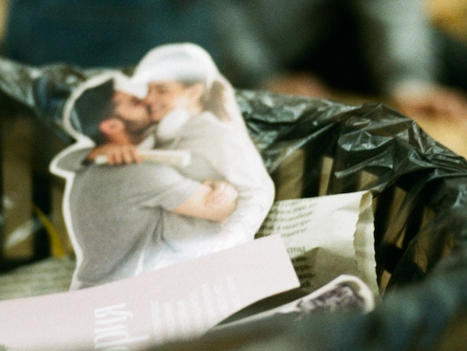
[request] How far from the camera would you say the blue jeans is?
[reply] Around 1719 millimetres.
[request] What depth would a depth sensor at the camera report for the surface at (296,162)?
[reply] It's about 837 millimetres away.
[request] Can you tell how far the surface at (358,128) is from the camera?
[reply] 804 millimetres.
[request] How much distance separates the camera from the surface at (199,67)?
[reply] The camera is 862 millimetres from the surface at (199,67).
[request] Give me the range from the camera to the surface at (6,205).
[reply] 901 millimetres.
